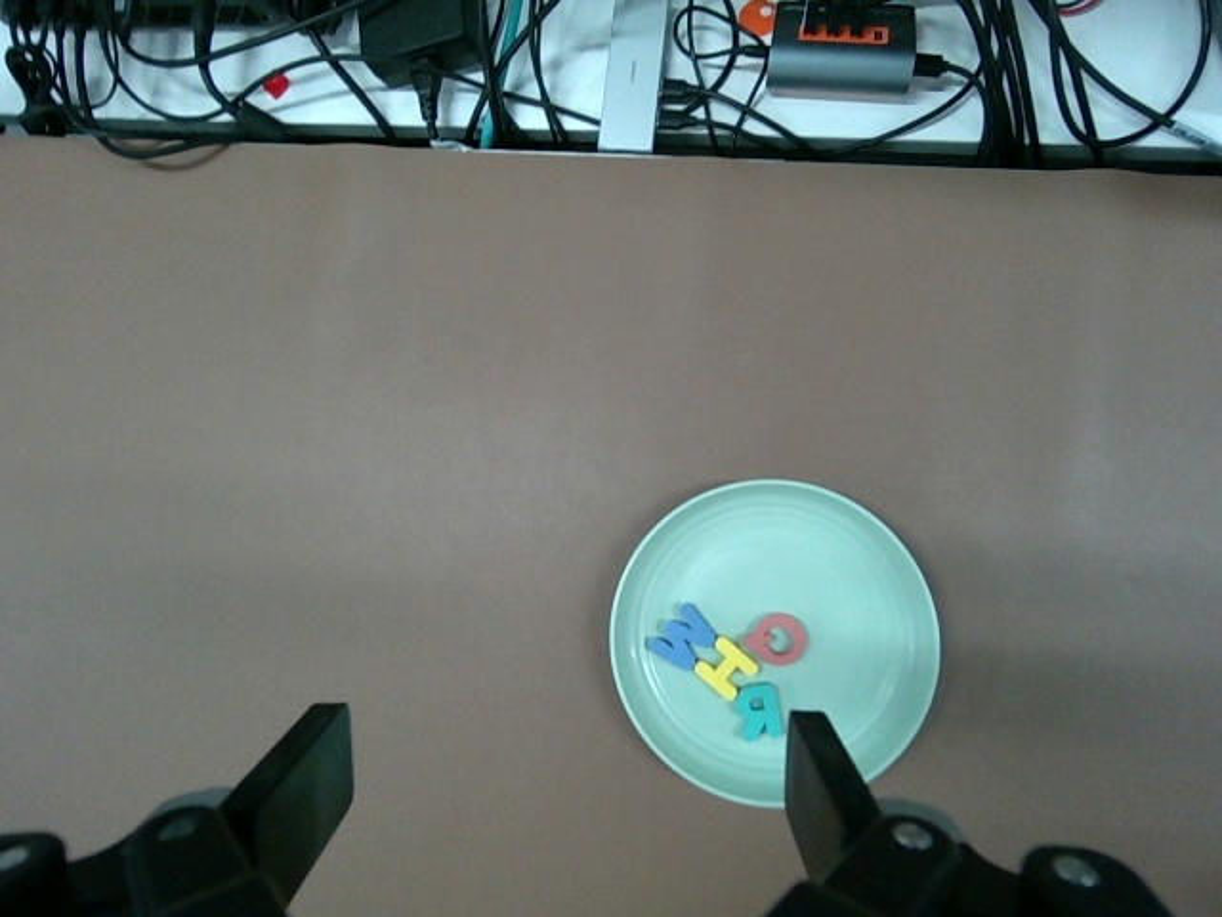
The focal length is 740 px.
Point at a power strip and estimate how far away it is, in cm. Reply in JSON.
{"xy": [839, 50], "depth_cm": 48.0}
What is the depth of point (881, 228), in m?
0.488
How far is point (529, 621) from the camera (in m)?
0.502
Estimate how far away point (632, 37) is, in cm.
51.9
